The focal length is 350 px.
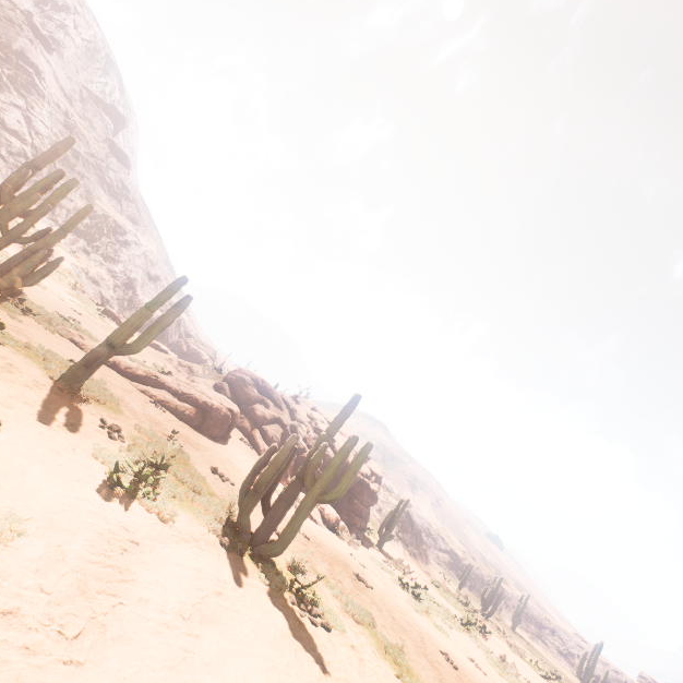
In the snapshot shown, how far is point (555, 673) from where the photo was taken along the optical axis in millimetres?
27455

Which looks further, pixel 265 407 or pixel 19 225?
pixel 265 407

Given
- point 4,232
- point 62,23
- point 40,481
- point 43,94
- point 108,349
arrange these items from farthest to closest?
1. point 62,23
2. point 43,94
3. point 4,232
4. point 108,349
5. point 40,481

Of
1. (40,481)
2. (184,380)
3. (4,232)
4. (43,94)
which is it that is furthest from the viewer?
(43,94)

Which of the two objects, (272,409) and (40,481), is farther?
(272,409)

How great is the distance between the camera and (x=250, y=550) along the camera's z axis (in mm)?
6728

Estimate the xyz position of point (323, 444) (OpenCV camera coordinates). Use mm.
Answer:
(-401, 2247, 7603)

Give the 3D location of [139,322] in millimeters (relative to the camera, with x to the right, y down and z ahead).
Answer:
(-4710, -446, 8107)

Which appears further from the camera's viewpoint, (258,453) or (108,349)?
(258,453)

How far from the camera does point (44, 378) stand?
7212 mm

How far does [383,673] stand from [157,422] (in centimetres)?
842

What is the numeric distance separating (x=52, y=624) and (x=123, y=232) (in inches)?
1924

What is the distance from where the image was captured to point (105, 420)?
24.6 feet

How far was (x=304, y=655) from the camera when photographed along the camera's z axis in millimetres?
4868

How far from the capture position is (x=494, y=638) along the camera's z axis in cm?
2243

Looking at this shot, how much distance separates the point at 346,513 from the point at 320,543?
7410 mm

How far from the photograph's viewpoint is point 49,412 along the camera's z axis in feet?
20.0

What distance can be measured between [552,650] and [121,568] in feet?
224

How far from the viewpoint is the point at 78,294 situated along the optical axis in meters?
22.9

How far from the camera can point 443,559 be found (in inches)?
2088

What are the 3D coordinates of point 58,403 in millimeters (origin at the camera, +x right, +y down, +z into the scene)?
(-5459, 1185, 6710)

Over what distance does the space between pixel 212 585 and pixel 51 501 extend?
2307mm

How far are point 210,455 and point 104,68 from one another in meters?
86.0
